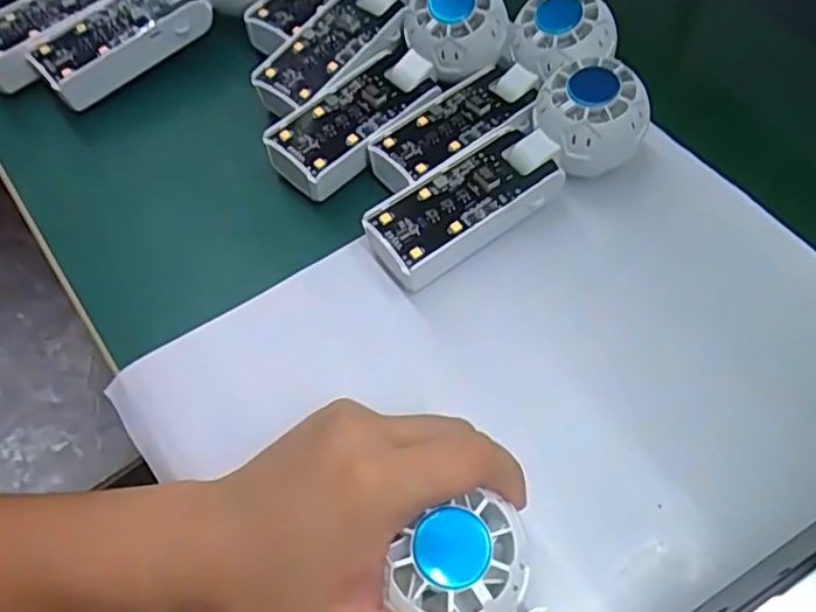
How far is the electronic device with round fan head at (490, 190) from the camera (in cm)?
35.7
